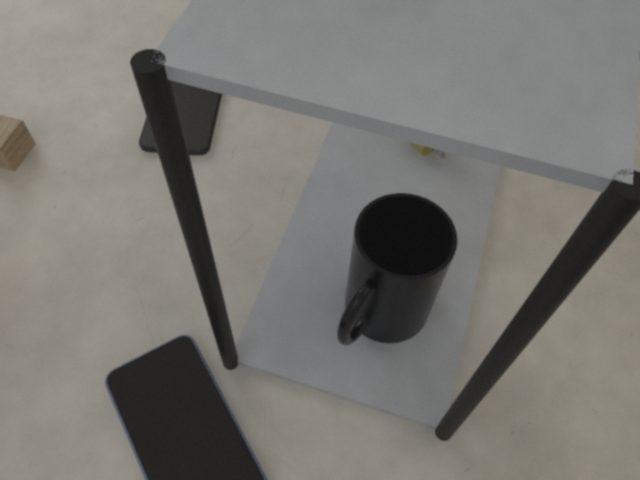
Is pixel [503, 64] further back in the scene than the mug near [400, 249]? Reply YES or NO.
NO.
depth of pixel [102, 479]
44.5 centimeters.
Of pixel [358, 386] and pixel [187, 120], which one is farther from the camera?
Pixel [187, 120].
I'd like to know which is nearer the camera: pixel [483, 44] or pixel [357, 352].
Pixel [483, 44].
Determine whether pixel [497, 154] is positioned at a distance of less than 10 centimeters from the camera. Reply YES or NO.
NO.
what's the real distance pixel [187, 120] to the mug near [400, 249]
27.8 centimeters.
